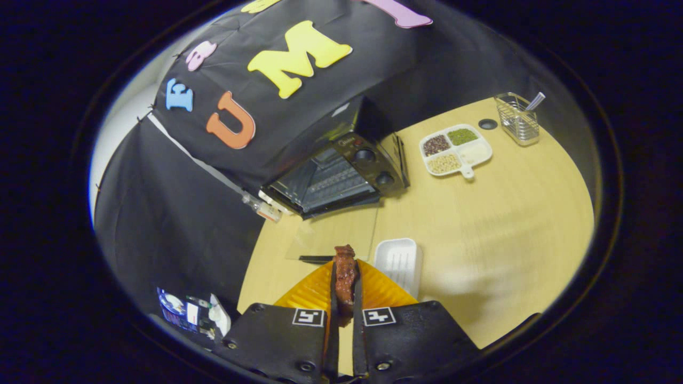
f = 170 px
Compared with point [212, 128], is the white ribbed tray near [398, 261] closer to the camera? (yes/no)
yes
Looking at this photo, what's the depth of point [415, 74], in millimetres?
390 mm
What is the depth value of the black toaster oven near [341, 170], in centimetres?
48.9 cm
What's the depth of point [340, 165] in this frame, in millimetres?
510 mm
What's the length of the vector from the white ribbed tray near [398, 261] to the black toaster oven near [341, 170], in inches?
13.0 in
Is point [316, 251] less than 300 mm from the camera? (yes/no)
no
